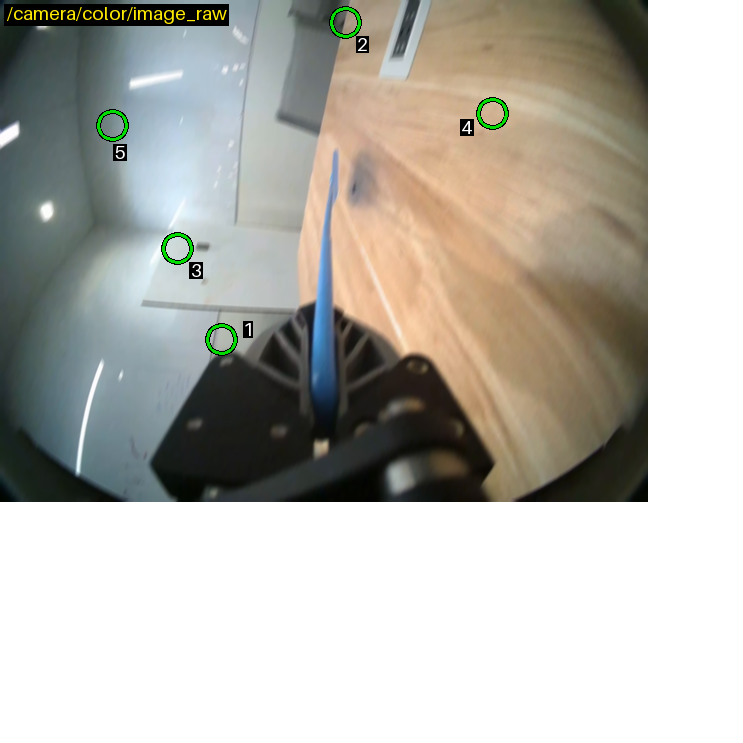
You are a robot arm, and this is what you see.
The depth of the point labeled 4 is 0.19 m.
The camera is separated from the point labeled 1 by 2.02 m.
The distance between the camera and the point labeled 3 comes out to 2.32 m.
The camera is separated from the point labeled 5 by 2.13 m.
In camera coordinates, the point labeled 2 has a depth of 0.70 m.
